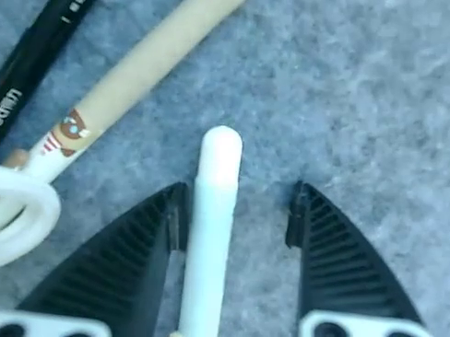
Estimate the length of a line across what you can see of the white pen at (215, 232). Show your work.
Physical span: about 1.2 cm
Opposite edges: (189, 229), (231, 234)
Span in the image = sqrt((231 - 189)^2 + (234 - 229)^2) = 42 px
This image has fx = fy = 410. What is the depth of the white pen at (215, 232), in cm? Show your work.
Distance from the camera = focal length * physical span / span in the image = 410 * 1.2 / 42 = 11.7 cm
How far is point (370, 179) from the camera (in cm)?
11.8
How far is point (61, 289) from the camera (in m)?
0.09
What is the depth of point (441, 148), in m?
0.12
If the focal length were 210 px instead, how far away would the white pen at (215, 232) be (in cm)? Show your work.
Distance from the camera = focal length * physical span / span in the image = 210 * 1.2 / 42 = 6.0 cm
